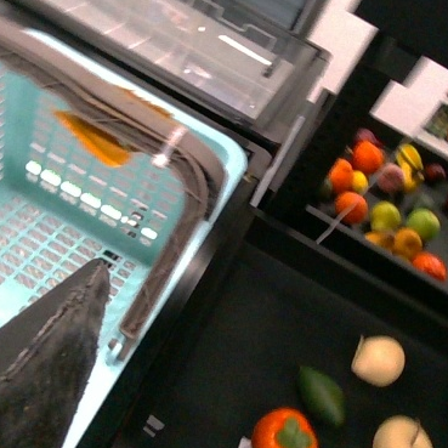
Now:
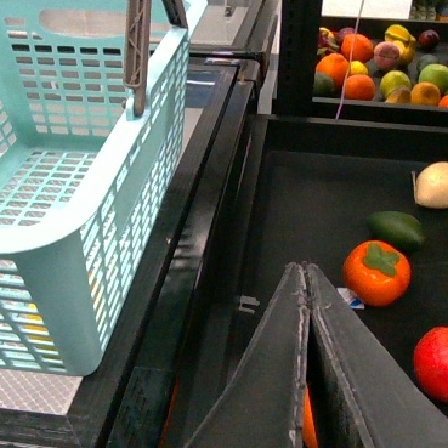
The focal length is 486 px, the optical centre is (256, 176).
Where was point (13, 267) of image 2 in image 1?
out of view
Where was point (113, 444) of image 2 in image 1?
out of view
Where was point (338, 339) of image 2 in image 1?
on the gripper
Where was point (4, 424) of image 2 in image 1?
out of view
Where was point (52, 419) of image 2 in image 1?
out of view
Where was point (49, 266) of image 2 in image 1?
out of view
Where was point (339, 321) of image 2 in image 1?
on the gripper
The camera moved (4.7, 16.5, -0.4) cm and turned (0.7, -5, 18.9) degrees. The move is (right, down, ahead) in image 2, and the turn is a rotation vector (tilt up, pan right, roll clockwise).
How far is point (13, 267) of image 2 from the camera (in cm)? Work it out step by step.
Match in image 1: out of view, so can't triangulate
Depth ≈ 26.1 cm
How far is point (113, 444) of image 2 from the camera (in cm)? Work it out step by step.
Match in image 1: out of view, so can't triangulate
Depth ≈ 34.2 cm
